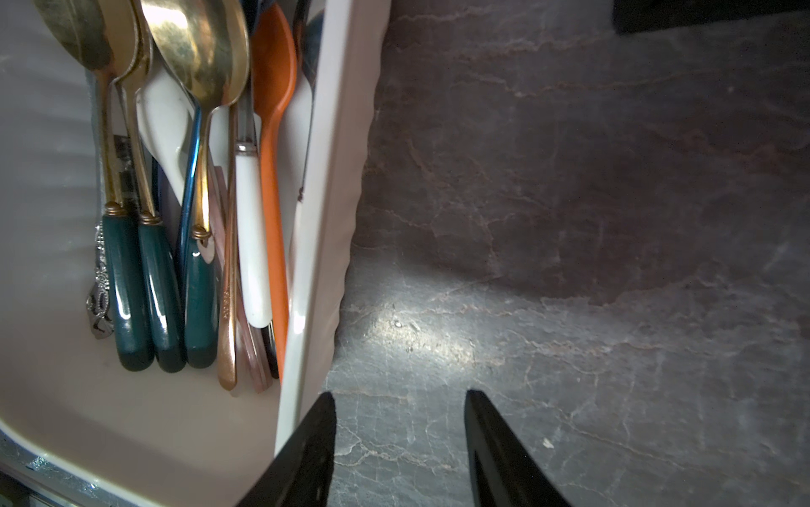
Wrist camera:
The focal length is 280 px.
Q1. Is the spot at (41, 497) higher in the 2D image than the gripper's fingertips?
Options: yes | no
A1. no

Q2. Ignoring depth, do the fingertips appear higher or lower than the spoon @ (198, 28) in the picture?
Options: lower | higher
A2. lower

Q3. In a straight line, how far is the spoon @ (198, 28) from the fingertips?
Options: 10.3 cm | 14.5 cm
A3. 14.5 cm

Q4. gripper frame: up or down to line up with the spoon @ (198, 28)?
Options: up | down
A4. up

